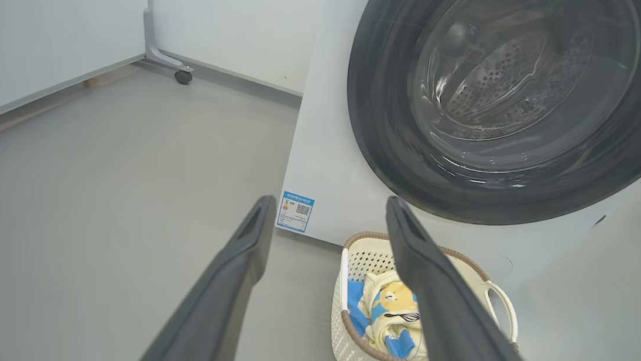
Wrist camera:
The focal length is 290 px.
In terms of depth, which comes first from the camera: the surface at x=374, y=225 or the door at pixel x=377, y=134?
door at pixel x=377, y=134
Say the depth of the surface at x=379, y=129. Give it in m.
0.43
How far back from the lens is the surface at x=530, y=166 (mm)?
453
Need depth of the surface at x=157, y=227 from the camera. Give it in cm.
60
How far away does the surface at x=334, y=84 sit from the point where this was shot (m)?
0.43
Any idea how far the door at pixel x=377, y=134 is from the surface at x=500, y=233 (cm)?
33
